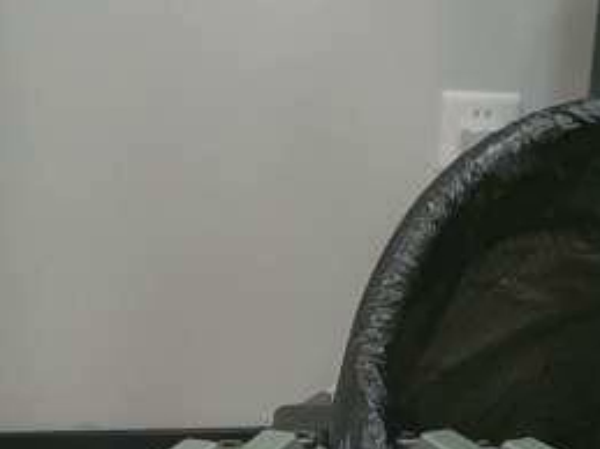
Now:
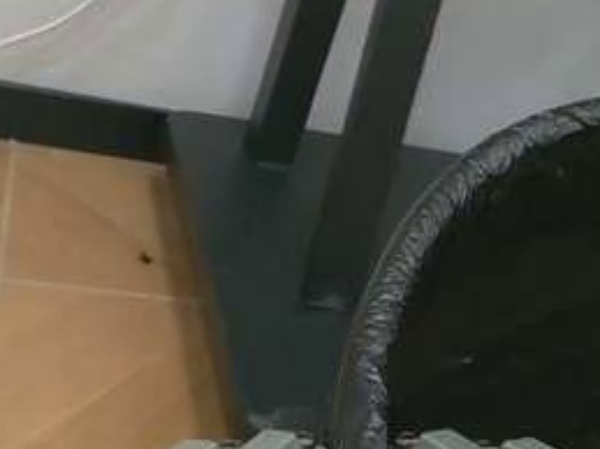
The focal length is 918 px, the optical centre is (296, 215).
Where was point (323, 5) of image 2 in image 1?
out of view
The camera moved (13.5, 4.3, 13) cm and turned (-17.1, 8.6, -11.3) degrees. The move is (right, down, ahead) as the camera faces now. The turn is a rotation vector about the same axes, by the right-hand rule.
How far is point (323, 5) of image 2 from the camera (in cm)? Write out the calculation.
In image 1: out of view, so can't triangulate
Estimated depth ≈ 76.1 cm
